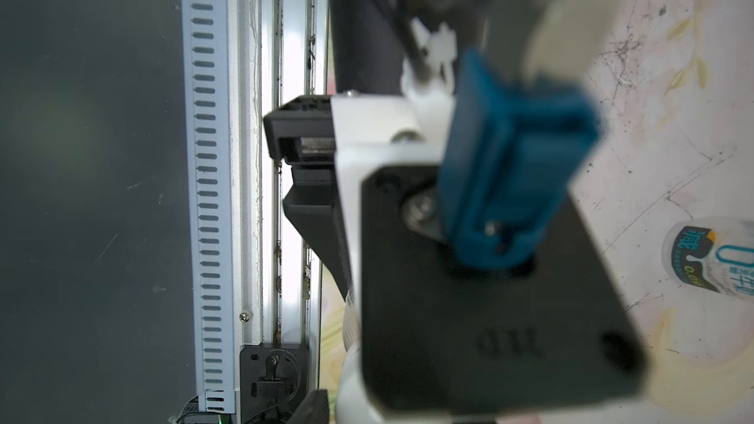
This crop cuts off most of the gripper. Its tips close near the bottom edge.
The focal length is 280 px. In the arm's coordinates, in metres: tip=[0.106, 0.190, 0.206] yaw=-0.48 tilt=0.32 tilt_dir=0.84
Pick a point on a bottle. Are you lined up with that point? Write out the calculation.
Bottle: at (715, 244)
Going straight down, the gripper lands at: (372, 263)
Error right in the image ≈ 0.310 m
Error up in the image ≈ 0.026 m
Image right, in the arm's axes = (cos(yaw), sin(yaw)) = (cos(-0.48), sin(-0.48)) = (0.887, -0.462)
Image up, in the arm's axes = (-sin(yaw), cos(yaw)) = (0.462, 0.887)
Move = error right × image right + error up × image up = 0.310 × (0.887, -0.462) + 0.026 × (0.462, 0.887) = (0.287, -0.120) m
Target = tip + move = (0.106, 0.190) + (0.287, -0.120) = (0.393, 0.070) m
Distance to move = √(0.287² + (-0.120)²) = 0.311 m
Lined up (within 0.02 m)? 0.311 ≥ 0.02, so no
